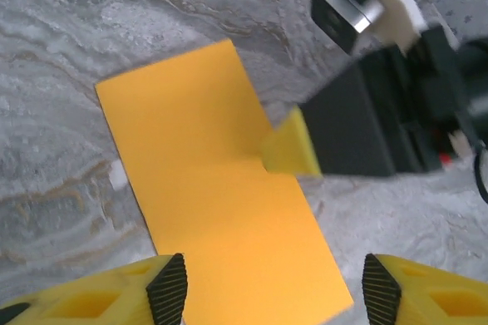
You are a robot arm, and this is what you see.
depth reading for the orange-yellow paper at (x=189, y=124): 21.1 centimetres
required lateral move for the orange-yellow paper: left
